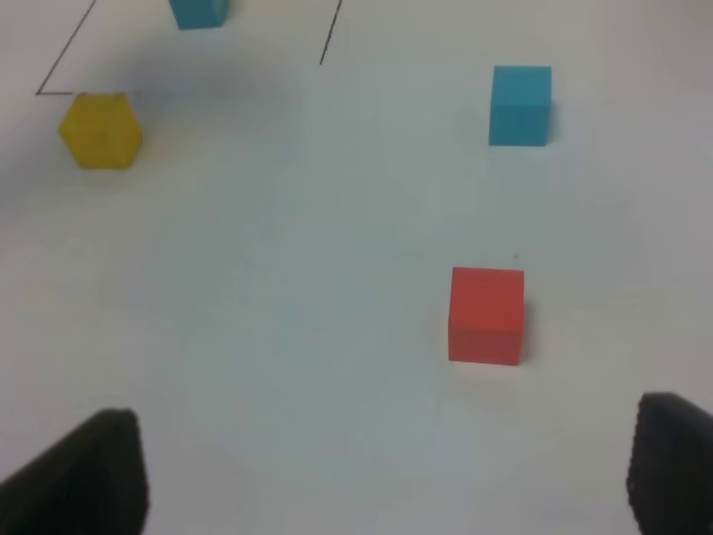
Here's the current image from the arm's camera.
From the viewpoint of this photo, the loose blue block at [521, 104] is 46.7 centimetres away.
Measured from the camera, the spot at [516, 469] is 35.7 centimetres away.
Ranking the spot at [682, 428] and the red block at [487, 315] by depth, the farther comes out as the red block at [487, 315].
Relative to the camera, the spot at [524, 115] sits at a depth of 47.5 centimetres.
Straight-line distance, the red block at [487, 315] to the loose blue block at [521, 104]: 17.4 centimetres.
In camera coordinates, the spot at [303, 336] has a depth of 41.9 centimetres.
